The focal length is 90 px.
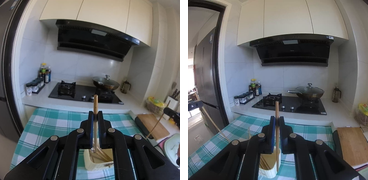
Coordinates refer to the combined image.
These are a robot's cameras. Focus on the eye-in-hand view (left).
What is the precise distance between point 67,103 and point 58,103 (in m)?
0.078

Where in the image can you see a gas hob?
(84, 94)

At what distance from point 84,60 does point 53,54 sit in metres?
0.441

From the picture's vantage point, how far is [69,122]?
1.849ft

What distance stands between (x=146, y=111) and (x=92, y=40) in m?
0.989

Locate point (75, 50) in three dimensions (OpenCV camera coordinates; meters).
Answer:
(-0.182, -0.483, 0.956)

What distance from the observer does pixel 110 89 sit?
86.9 centimetres

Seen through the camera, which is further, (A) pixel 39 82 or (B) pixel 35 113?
(A) pixel 39 82

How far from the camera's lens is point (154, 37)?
66.3cm

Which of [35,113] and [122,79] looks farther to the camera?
[122,79]

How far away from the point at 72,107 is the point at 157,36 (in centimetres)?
118.4

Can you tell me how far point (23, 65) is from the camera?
0.540 metres

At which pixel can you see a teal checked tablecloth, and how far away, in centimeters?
[46, 124], 49.0 centimeters

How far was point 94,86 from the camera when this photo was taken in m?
1.211

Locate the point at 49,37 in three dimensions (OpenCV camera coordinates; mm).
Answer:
(-557, -702, 908)

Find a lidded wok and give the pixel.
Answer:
(105,83)

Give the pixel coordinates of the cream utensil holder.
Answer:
(93,165)

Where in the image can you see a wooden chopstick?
(95, 105)

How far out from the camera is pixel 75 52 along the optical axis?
104.8 centimetres

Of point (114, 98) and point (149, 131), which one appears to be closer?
point (149, 131)

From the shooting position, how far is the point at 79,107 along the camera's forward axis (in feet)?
2.219

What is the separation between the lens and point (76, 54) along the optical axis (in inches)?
41.66
